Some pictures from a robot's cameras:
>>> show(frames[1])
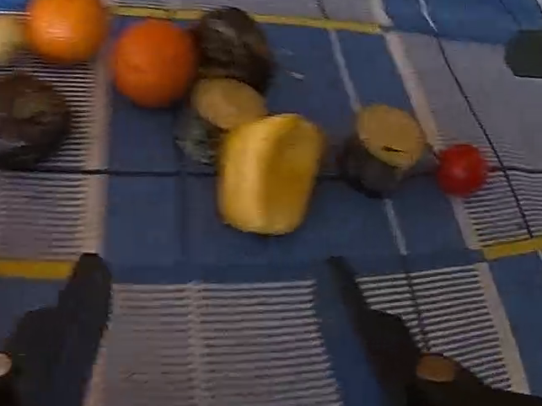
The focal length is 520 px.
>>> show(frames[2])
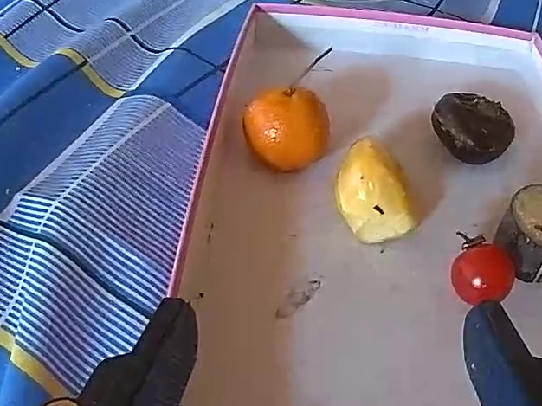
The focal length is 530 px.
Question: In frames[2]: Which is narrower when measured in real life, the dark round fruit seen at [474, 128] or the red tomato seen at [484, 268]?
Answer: the red tomato

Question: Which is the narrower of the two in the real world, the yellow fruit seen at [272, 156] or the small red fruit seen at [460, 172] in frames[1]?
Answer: the small red fruit

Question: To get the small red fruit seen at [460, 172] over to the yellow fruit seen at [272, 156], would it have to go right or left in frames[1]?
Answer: left

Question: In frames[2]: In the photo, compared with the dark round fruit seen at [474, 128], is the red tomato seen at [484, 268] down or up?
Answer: down

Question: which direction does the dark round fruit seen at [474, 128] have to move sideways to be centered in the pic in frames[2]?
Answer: left

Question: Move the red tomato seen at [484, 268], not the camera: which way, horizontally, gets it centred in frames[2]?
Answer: left

